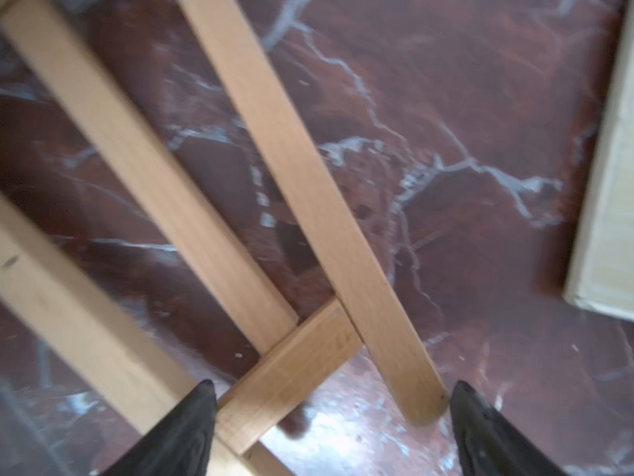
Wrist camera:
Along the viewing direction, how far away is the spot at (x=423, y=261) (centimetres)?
Approximately 12.7 centimetres.
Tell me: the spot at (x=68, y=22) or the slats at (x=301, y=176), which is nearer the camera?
The slats at (x=301, y=176).
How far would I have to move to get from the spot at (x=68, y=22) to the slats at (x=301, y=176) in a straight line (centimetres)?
Approximately 12.7 centimetres.
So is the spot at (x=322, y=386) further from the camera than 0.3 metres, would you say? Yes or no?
No.
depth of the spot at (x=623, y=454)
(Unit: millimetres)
Approximately 127 millimetres.
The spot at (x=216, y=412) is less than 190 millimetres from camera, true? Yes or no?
Yes.
